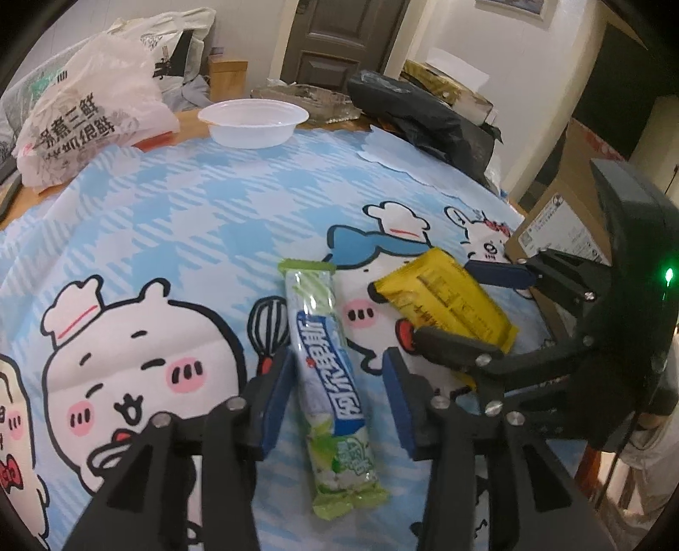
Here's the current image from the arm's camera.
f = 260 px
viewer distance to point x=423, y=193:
28.5 centimeters.
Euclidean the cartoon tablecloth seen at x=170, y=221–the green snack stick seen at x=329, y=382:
16.7 centimeters.
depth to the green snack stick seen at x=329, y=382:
11.4 centimeters.
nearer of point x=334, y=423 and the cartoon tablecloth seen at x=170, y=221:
Point x=334, y=423.
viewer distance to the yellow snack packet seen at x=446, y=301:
15.5 centimeters.
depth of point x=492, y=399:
8.9 centimeters.
